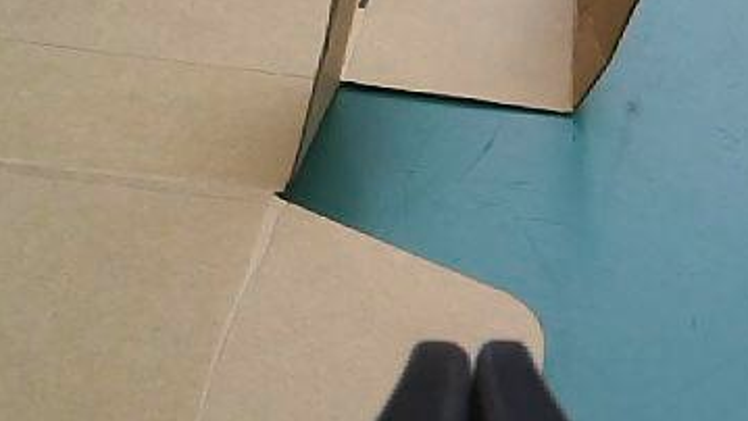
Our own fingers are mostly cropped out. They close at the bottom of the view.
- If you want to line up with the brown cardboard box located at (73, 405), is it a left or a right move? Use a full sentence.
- Relative to the end effector, the brown cardboard box falls on the left.
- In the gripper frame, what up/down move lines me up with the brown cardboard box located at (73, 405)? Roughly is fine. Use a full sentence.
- In the tool frame, the vertical correction needed to align with the brown cardboard box located at (73, 405) is 109 mm down.
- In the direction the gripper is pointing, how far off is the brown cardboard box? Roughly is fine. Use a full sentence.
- The fingertips would draw even with the brown cardboard box after a forward move of 158 mm.
